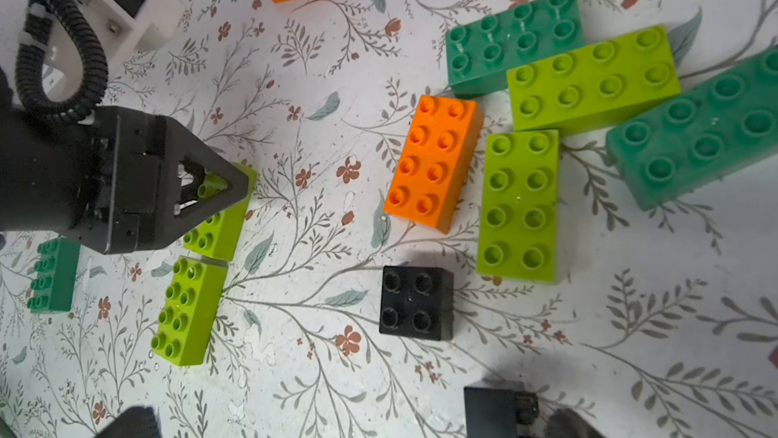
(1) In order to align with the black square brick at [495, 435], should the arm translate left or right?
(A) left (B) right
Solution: B
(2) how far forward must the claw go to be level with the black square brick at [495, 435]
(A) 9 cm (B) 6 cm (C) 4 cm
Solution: C
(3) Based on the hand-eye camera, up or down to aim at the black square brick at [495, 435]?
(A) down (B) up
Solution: A
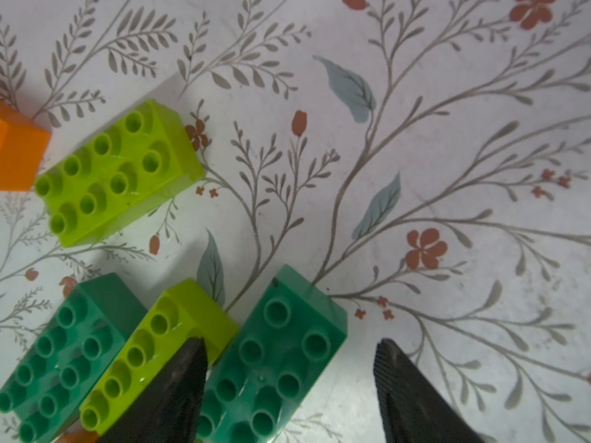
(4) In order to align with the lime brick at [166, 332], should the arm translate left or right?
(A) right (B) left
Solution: B
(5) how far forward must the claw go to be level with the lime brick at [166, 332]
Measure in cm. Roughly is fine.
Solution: 1 cm.
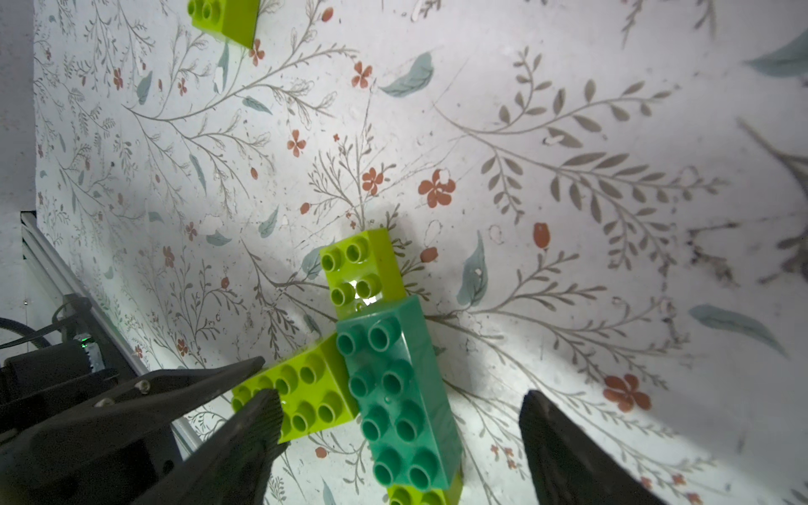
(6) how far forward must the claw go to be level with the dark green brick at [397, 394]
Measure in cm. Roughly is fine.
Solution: 1 cm.
